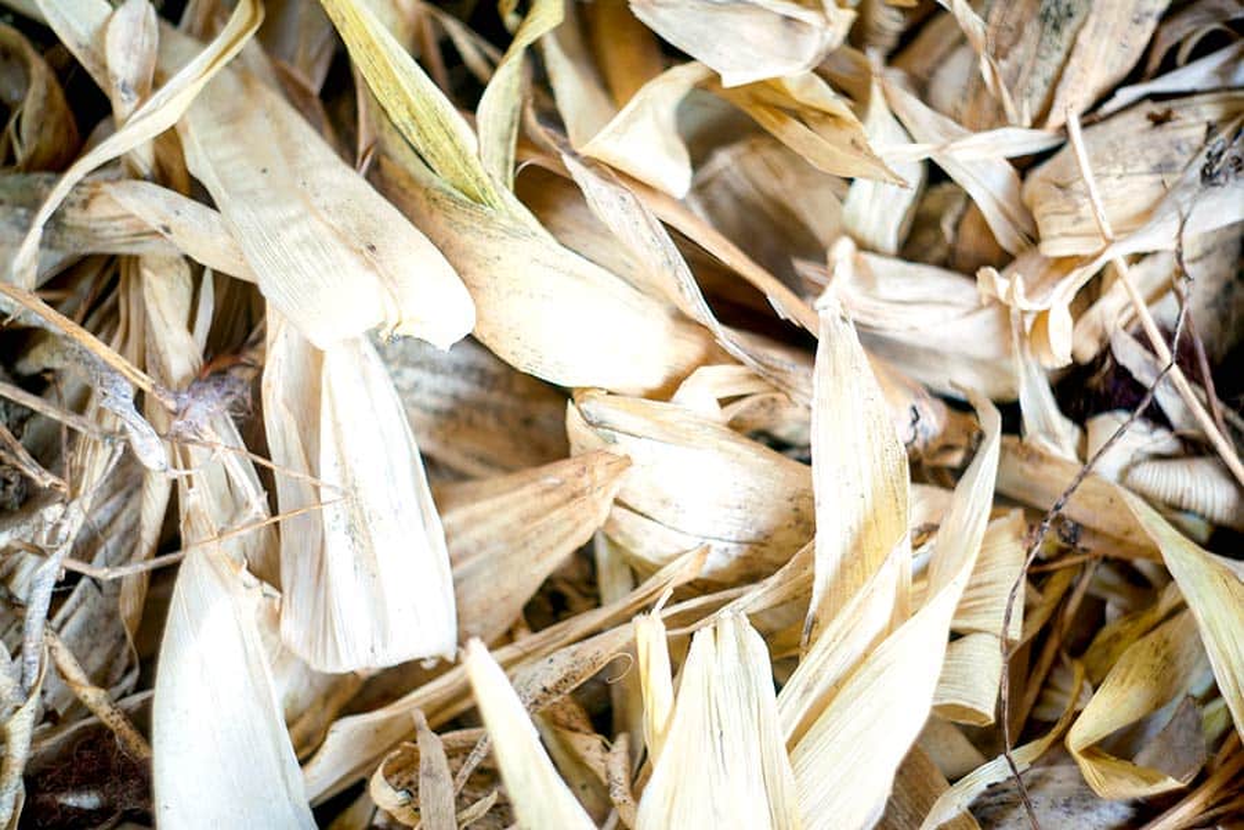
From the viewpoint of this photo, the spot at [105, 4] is 0.567 m away.
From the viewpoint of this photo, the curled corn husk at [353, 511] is 0.563 m away.
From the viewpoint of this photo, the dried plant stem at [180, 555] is 0.547 m away.
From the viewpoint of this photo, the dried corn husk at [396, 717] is 0.585 m away.
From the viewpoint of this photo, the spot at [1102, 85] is 0.595 m away.
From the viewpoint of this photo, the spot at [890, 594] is 0.533 m away.
